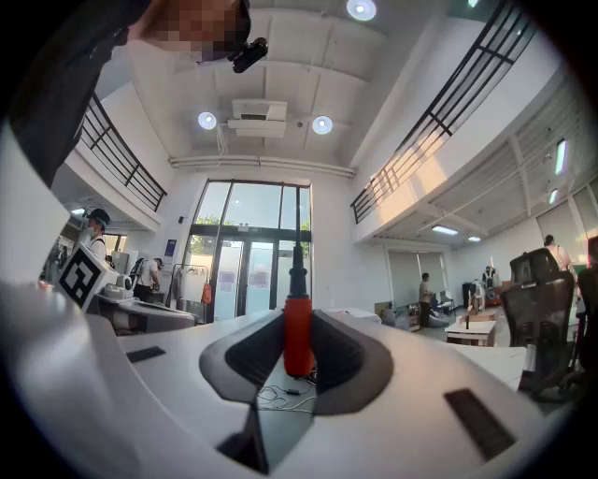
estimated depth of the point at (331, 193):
4.46 m
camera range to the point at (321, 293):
3.44 m
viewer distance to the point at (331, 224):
4.08 m
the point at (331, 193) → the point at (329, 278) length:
2.71 m
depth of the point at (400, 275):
4.13 m
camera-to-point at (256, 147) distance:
4.61 m
